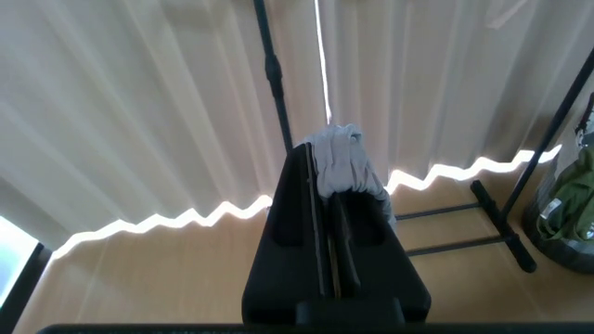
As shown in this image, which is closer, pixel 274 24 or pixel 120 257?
pixel 274 24

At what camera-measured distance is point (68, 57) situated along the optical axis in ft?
2.787

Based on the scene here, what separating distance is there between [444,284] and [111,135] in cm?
128.9

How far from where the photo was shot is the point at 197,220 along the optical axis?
1455mm

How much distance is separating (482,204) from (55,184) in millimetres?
1747

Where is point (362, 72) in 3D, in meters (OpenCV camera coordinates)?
(0.214, -0.309, 0.985)

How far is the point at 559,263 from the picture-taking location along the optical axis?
3.490 feet

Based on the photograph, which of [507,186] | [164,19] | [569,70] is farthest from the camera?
[507,186]

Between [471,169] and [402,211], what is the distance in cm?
38.3

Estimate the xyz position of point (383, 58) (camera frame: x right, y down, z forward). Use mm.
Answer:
(273, -342, 949)

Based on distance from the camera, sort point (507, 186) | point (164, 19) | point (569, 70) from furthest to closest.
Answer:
1. point (507, 186)
2. point (569, 70)
3. point (164, 19)

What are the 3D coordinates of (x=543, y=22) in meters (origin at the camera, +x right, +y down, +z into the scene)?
(0.749, -0.442, 0.919)

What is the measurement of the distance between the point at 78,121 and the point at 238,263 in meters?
0.794

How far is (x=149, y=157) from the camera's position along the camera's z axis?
3.796 feet

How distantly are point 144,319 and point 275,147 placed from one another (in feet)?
2.744

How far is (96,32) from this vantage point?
813mm

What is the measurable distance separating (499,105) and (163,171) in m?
1.319

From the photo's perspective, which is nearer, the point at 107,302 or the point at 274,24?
the point at 274,24

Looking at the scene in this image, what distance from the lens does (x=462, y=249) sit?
1152 mm

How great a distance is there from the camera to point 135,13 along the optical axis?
799 mm

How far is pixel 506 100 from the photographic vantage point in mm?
1118

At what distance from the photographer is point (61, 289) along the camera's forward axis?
131.6 centimetres

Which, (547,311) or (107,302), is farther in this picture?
(107,302)
